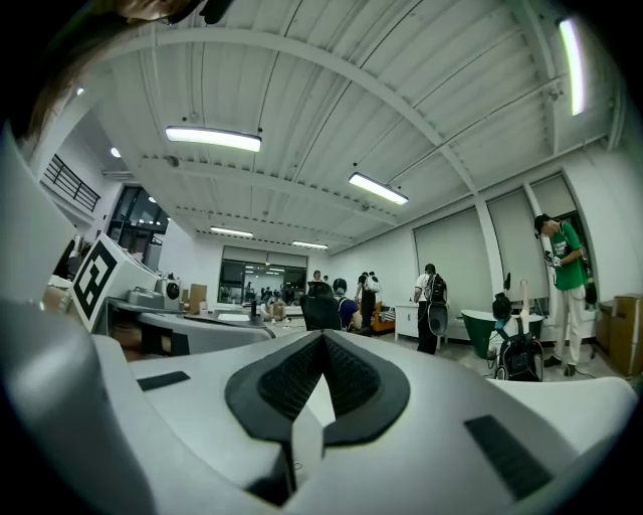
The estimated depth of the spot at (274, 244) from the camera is 17.9 ft.
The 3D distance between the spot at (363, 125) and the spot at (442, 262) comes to 9.9 ft.
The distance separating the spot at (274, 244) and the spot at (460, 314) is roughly 18.8 ft.
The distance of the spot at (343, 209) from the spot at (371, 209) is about 2.2 ft.
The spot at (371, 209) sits 10.8 ft from the camera.
